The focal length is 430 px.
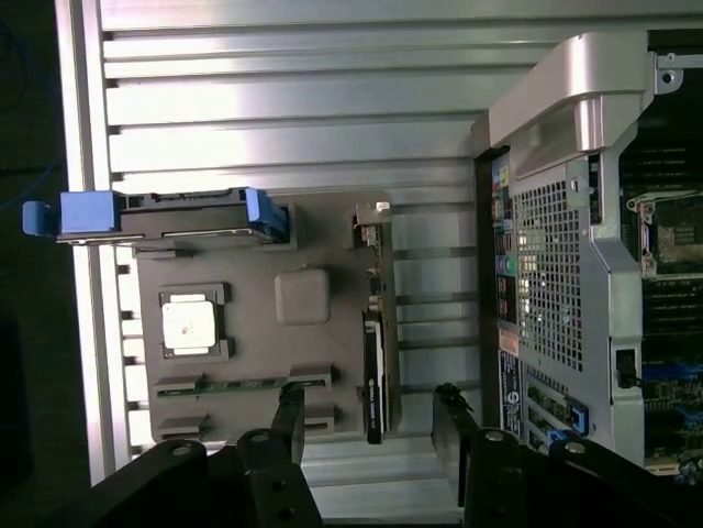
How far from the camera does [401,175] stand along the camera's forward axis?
14.89 inches

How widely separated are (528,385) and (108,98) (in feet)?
1.422

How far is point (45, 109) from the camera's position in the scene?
123.4cm

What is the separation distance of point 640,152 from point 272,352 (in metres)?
0.356

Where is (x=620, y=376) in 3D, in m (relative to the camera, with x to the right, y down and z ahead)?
(0.136, 0.054, 0.216)

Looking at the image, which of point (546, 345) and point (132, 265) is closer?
point (546, 345)

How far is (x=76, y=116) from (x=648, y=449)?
1.880 ft

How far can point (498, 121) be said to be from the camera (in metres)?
0.308

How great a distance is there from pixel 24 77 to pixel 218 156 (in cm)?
127.5

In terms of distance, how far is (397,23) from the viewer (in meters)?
0.373

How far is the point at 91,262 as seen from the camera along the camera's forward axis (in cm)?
37.1

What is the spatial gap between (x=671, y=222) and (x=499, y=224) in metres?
0.154

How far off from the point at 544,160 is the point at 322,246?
18.4 cm

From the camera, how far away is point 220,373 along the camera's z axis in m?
0.371

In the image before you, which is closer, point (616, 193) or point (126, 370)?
point (616, 193)

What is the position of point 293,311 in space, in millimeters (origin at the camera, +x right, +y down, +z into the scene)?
(-30, 23, 233)

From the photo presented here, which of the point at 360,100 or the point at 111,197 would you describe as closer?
the point at 111,197

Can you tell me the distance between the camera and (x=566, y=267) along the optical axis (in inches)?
10.06

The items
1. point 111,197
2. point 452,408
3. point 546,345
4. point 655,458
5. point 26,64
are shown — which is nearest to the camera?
point 452,408

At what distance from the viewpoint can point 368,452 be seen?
387 millimetres

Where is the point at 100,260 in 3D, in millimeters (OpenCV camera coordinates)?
(-218, -8, 374)

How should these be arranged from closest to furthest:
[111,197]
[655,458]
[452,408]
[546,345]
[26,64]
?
[452,408]
[111,197]
[546,345]
[655,458]
[26,64]

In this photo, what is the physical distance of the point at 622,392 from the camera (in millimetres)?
217
